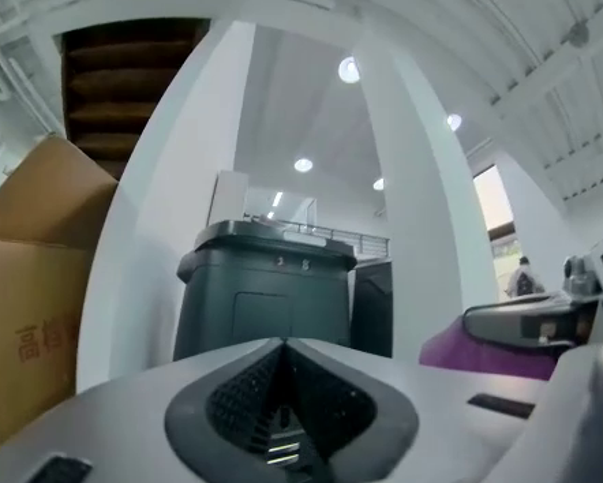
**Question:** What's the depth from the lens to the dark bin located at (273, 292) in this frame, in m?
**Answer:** 0.530 meters

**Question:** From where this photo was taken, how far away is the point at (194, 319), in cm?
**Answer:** 45.7 centimeters

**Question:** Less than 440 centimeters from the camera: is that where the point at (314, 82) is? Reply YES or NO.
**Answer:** YES

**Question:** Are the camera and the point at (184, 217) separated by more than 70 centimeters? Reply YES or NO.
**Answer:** YES

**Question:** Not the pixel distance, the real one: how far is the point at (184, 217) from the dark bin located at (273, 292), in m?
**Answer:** 0.648 meters

